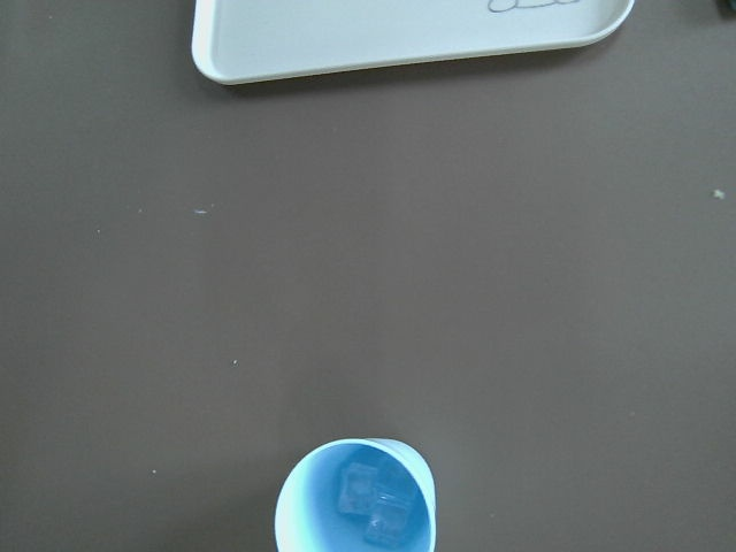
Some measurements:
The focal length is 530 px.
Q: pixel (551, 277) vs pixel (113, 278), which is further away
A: Pixel (113, 278)
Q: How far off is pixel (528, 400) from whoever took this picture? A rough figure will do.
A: Approximately 314 mm
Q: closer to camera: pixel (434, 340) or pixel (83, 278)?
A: Pixel (434, 340)
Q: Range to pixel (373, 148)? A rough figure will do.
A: Approximately 364 mm
